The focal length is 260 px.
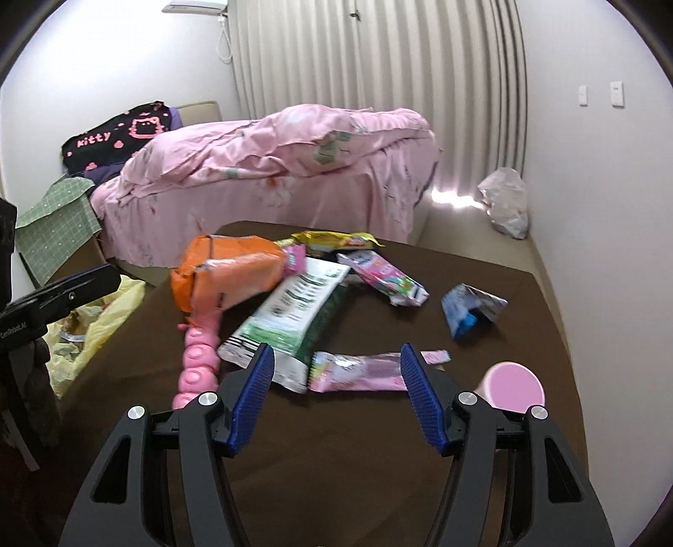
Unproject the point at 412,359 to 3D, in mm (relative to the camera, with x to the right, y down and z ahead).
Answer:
(31, 32, 101)

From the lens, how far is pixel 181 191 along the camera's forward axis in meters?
0.610

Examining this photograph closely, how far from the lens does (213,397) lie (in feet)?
0.236

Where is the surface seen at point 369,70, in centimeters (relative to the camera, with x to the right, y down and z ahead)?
(26.1, -174.3, 159.7)

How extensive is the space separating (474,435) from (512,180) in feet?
5.862

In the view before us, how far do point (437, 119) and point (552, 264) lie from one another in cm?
140.5

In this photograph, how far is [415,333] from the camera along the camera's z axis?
0.831 feet

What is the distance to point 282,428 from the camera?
0.174 metres

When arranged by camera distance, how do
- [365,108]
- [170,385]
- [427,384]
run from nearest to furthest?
1. [427,384]
2. [170,385]
3. [365,108]

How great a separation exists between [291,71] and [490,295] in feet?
8.519

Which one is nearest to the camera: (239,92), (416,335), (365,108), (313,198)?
(416,335)

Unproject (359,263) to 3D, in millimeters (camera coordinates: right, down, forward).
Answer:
(27, -24, 321)

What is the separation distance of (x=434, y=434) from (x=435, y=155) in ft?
4.943

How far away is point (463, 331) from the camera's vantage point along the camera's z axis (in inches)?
9.32

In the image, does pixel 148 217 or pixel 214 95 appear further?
pixel 214 95

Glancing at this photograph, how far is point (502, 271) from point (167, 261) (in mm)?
1063

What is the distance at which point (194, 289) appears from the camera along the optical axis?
208 millimetres

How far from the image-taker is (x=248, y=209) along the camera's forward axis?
54.0 centimetres

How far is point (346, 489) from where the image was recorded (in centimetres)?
13.6

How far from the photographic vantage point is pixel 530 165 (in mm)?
1320

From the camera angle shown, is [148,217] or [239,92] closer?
[148,217]

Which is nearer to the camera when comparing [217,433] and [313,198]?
[217,433]

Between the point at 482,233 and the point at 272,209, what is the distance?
141.2cm
